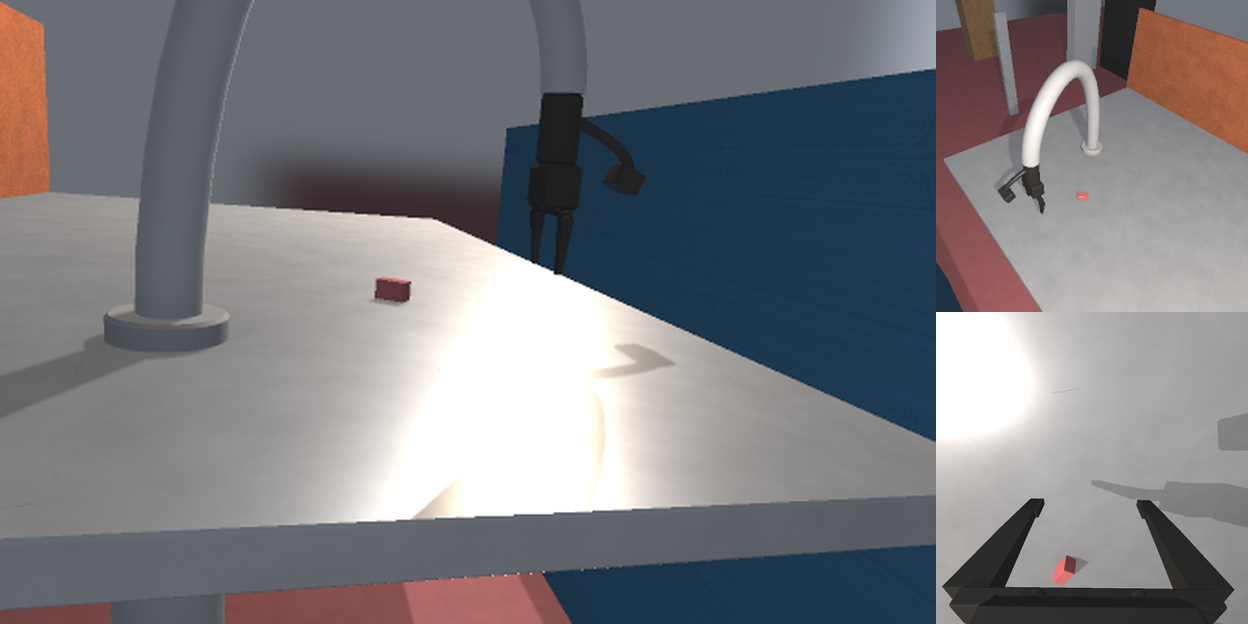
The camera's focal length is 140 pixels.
Along the camera's viewing axis, the spot at pixel (1040, 517) is 7 in out.
How much farther the block located at (1064, 570) is than the spot at pixel (984, 439) from the camera: 2 in.
Looking through the camera, the spot at pixel (1225, 422) is about 5 in away.
